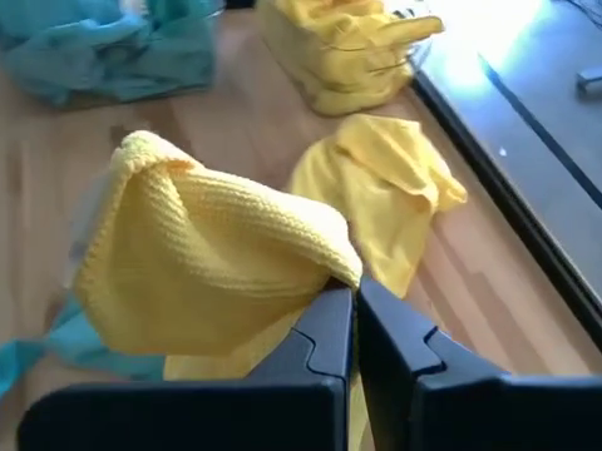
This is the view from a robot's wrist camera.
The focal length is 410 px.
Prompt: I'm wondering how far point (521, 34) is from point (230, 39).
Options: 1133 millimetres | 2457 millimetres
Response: 2457 millimetres

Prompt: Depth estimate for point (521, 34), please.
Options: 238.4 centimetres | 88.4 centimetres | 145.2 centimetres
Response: 238.4 centimetres

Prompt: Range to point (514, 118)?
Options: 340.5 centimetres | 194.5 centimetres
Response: 194.5 centimetres

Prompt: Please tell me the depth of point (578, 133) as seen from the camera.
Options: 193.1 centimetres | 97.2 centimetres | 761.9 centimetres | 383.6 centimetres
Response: 193.1 centimetres

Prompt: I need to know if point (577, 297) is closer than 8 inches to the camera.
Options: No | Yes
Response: No

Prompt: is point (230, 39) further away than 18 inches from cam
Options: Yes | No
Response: Yes

